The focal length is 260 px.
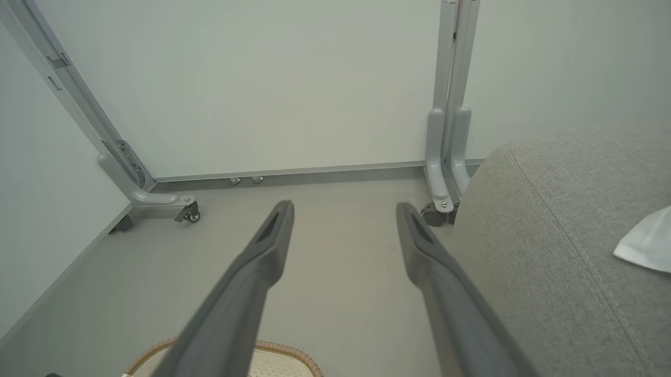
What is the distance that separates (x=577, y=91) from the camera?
58.9 cm

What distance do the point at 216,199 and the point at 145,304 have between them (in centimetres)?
37.4

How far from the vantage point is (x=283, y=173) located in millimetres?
838

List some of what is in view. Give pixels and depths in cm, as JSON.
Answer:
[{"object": "seat", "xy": [550, 236], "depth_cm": 23.0}]

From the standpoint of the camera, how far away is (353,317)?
0.512m

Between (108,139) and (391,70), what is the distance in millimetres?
843

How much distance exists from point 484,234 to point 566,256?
0.109 metres

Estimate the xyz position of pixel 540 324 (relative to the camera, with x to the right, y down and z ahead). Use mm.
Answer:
(172, 115, 207)

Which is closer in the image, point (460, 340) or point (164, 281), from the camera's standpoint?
point (460, 340)

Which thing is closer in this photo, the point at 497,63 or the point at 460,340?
the point at 460,340

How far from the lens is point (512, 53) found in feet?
1.833

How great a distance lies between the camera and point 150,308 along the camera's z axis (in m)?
0.597

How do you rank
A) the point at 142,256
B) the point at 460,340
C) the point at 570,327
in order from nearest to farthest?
the point at 460,340 → the point at 570,327 → the point at 142,256

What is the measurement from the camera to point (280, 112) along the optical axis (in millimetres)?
704

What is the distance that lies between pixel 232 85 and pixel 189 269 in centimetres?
49.8

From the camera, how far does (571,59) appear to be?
0.549 m

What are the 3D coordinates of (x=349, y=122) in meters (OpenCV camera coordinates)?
(0.041, -0.179, 0.706)

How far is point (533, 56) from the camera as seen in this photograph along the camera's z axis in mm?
557
